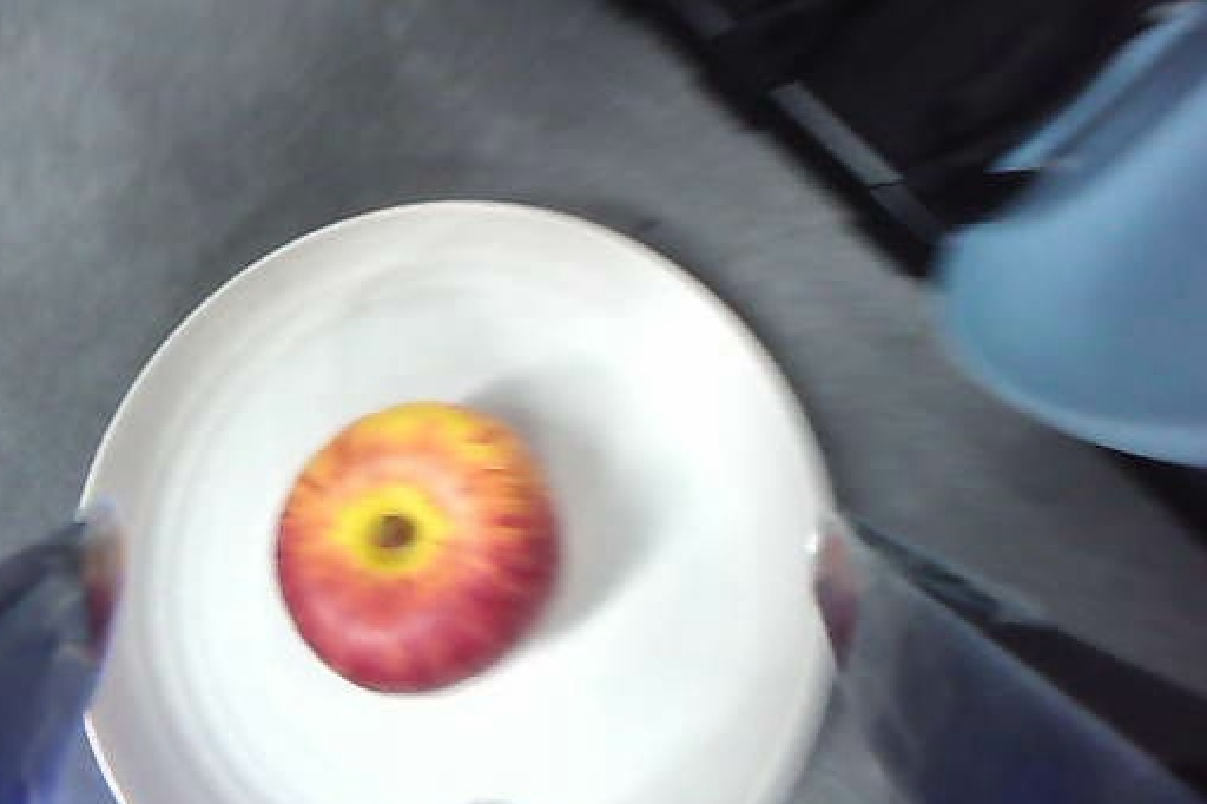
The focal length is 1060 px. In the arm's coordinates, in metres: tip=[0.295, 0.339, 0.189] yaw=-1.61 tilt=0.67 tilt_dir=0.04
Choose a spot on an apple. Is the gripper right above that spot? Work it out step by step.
Apple: pixel (416, 543)
Spot straight below the gripper: (497, 589)
Gap right in the picture ≈ -0.018 m
Gap up in the picture ≈ 0.010 m
Picture right, in the arm's axes = (cos(yaw), sin(yaw)) = (cos(-1.61), sin(-1.61)) = (-0.039, -0.999)
Picture up, in the arm's axes = (-sin(yaw), cos(yaw)) = (0.999, -0.039)
Move = gap right · picture right + gap up · picture up = -0.018 · (-0.039, -0.999) + 0.010 · (0.999, -0.039) = (0.011, 0.018) m
Goal = tip + move = (0.295, 0.339) + (0.011, 0.018) = (0.306, 0.357) m
Distance to move = √(0.011² + 0.018²) = 0.021 m
Lined up (within 0.02 m)? 0.021 ≥ 0.02, so no
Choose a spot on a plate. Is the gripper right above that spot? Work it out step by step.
Plate: pixel (644, 383)
Spot straight below the gripper: (497, 589)
Gap right in the picture ≈ 0.040 m
Gap up in the picture ≈ 0.061 m
Picture right, in the arm's axes = (cos(yaw), sin(yaw)) = (cos(-1.61), sin(-1.61)) = (-0.039, -0.999)
Picture up, in the arm's axes = (-sin(yaw), cos(yaw)) = (0.999, -0.039)
Move = gap right · picture right + gap up · picture up = 0.040 · (-0.039, -0.999) + 0.061 · (0.999, -0.039) = (0.059, -0.042) m
Goal = tip + move = (0.295, 0.339) + (0.059, -0.042) = (0.354, 0.297) m
Distance to move = √(0.059² + (-0.042)²) = 0.072 m
Lined up (within 0.02 m)? 0.072 ≥ 0.02, so no
